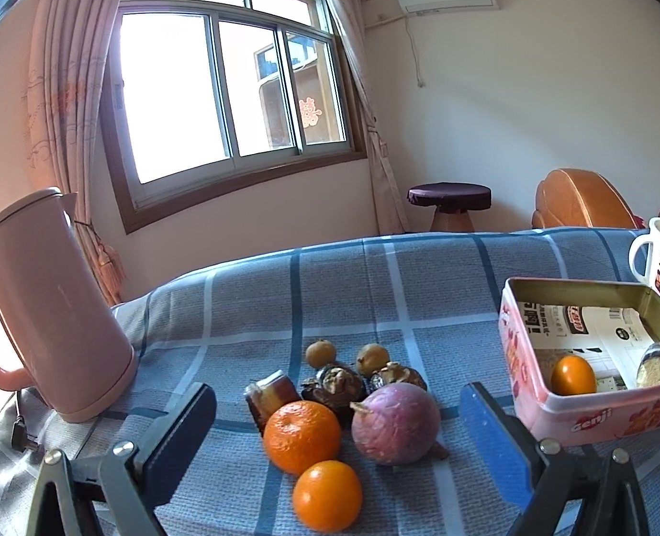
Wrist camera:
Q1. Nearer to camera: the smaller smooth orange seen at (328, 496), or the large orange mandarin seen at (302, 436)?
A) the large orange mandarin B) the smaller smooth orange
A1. B

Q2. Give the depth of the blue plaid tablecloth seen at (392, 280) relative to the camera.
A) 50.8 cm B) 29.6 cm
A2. B

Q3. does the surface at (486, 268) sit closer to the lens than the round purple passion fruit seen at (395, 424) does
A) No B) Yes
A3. A

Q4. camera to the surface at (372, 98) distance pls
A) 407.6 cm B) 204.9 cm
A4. B

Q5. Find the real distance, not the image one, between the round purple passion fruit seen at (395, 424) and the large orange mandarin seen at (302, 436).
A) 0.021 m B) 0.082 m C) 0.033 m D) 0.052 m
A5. D

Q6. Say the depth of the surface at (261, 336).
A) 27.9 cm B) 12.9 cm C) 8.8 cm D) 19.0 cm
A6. A

